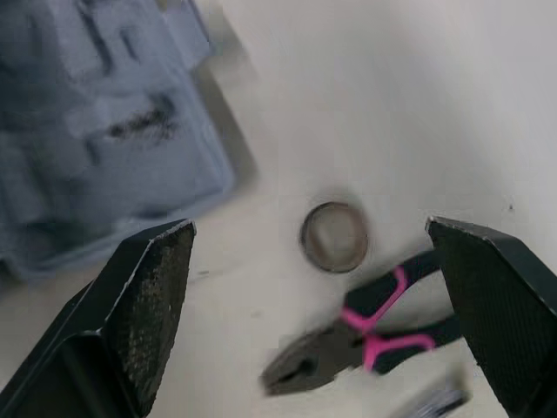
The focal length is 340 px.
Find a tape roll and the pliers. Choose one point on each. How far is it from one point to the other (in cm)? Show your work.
Tape roll: pixel (334, 236), depth: about 21.5 cm
Pliers: pixel (373, 340), depth: about 19.8 cm
Gap in the image plane: about 6.3 cm
Depth gap = 21.5 - 19.8 = 1.7 cm
Distance = sqrt(gap in the image plane^2 + depth gap^2) = sqrt(6.3^2 + 1.7^2) = 6.5 cm
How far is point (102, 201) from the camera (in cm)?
18.9
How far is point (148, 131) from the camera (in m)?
0.197
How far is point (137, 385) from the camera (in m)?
0.063
